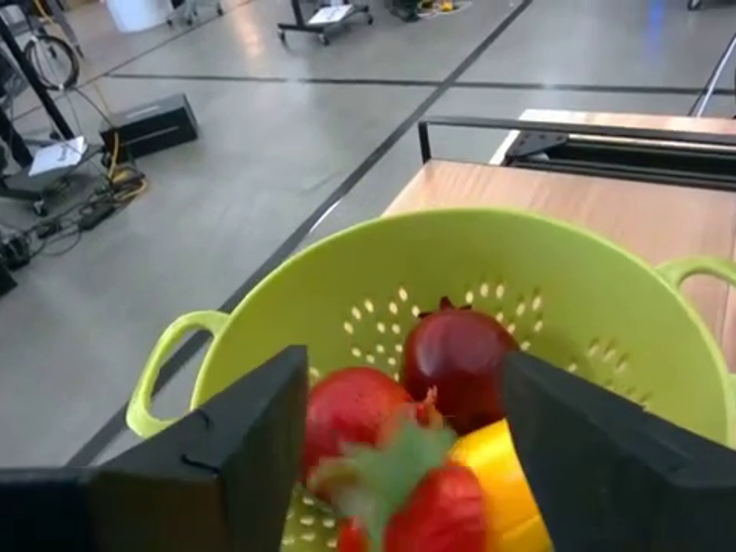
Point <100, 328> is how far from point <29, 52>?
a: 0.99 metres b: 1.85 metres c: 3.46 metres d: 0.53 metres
b
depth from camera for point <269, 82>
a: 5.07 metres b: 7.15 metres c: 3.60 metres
c
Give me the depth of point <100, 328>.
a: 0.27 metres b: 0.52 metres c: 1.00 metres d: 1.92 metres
d
